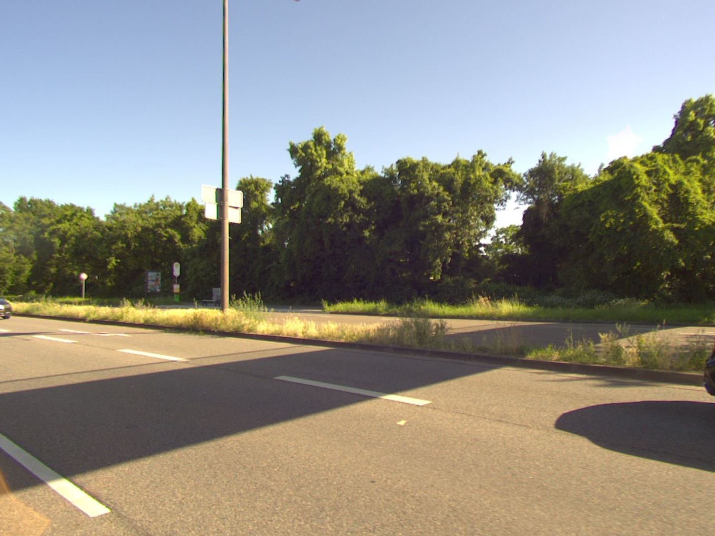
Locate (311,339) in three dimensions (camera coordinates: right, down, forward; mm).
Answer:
(-1142, 1757, 12814)

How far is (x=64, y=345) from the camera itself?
13.1 meters

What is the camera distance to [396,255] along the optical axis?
34.5m

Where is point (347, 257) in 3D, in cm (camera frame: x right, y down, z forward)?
(-70, -75, 3862)

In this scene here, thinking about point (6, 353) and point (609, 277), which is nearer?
point (6, 353)

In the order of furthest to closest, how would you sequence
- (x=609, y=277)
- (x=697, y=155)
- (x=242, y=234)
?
(x=242, y=234), (x=697, y=155), (x=609, y=277)

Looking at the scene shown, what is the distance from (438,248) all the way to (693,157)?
76.6 feet

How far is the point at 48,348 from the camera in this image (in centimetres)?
1228

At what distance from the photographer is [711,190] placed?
2933 cm

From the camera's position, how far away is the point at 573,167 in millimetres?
34048

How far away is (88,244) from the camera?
5725 cm

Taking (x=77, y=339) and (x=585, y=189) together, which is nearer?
(x=77, y=339)

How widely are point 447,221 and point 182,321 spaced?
18510 millimetres

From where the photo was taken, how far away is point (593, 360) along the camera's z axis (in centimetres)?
816

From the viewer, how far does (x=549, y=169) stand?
116ft

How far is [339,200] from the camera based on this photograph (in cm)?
3679

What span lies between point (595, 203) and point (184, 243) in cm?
4240

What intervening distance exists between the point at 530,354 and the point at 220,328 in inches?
384

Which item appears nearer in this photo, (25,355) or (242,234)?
(25,355)

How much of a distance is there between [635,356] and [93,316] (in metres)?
21.3

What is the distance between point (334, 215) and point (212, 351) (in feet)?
86.4

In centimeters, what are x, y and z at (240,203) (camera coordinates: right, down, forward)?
(-397, -214, 1761)

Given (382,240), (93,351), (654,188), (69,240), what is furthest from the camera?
(69,240)
